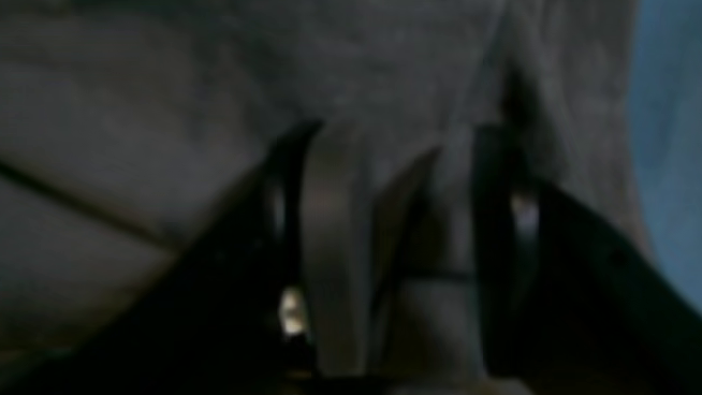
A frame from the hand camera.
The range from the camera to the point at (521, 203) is 8.0 centimeters.
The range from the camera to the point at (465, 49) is 11.8 centimeters.
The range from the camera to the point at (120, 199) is 12.8 centimeters.
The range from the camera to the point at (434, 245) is 12.7 centimeters.
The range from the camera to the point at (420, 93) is 12.2 centimeters.
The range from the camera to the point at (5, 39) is 12.6 centimeters.
